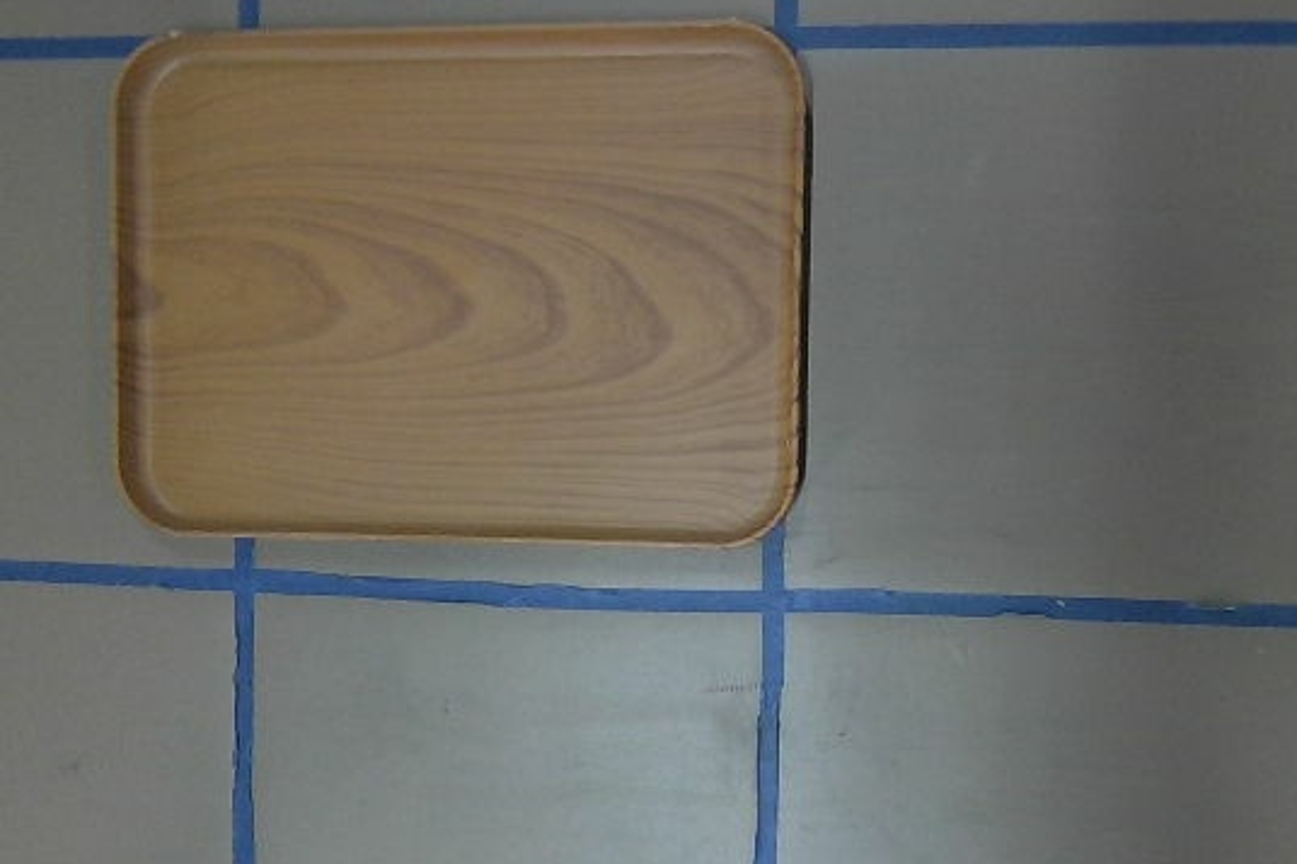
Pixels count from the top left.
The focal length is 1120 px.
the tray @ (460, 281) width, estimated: 0.31 metres.
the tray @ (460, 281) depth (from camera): 0.49 metres.
